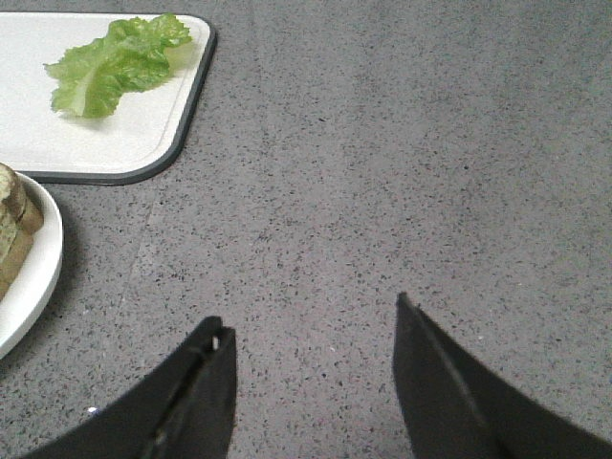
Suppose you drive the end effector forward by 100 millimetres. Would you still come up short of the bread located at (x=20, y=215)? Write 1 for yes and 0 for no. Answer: 1
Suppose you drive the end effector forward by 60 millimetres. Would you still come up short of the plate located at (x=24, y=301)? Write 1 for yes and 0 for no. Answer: 1
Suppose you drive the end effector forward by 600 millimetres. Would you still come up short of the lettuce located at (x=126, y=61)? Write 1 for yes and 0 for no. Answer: 0
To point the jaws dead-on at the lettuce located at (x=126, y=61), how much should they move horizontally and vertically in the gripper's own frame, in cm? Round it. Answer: Shift 16 centimetres to the left and 5 centimetres up.
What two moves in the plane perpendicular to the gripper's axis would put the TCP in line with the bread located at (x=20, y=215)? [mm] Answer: The sideways and vertical offset from the gripper's axis to the bread located at (x=20, y=215) is 190 millimetres to the left and 37 millimetres down.
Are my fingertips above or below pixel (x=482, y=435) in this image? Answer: In the image, the fingertips are above pixel (x=482, y=435).
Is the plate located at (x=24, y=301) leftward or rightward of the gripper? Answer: Left!
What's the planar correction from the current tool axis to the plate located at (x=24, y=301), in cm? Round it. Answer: To center the plate located at (x=24, y=301) on the tool axis, the gripper moves 17 centimetres to the left and 8 centimetres down.
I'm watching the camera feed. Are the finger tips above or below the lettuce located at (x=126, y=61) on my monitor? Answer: The finger tips appear below the lettuce located at (x=126, y=61) in the picture.
